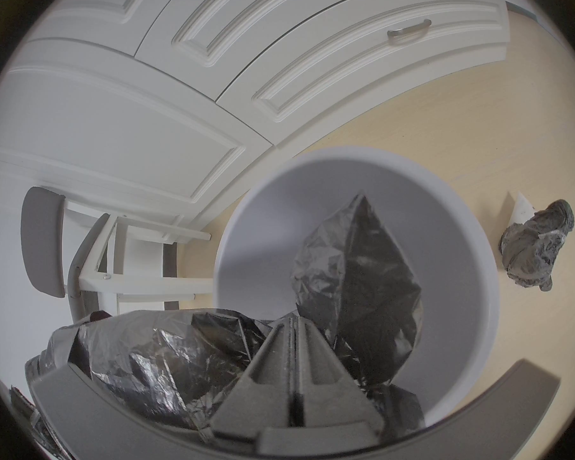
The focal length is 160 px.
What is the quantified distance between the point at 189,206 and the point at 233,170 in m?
0.246

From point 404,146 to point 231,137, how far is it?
1.270ft

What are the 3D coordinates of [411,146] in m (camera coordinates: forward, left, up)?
(0.268, -0.257, 0.175)

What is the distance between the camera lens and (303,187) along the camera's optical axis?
151 millimetres

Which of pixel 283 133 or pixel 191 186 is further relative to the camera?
pixel 191 186

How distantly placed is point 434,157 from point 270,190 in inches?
13.06

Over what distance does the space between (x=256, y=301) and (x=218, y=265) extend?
69 mm

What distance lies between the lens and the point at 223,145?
0.368m

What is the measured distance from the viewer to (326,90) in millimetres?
278

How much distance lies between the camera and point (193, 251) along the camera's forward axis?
796 millimetres

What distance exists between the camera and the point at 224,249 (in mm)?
169

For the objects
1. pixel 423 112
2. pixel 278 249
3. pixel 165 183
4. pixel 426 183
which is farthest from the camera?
pixel 165 183

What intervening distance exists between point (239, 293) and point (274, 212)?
0.341 ft

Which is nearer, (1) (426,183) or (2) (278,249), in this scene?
(1) (426,183)

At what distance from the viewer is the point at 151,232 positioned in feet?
2.145

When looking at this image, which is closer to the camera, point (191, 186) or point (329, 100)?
point (329, 100)

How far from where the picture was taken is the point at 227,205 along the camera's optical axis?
62.2cm

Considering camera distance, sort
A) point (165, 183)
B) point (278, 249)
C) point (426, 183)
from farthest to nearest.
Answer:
point (165, 183), point (278, 249), point (426, 183)

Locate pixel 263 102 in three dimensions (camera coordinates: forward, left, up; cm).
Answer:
(28.8, 5.1, 26.3)

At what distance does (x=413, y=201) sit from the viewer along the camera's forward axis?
87 mm

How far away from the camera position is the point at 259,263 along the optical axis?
0.670 feet

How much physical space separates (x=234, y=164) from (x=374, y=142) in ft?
1.192

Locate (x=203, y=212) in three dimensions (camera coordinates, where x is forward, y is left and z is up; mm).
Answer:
(627, 344, 72)
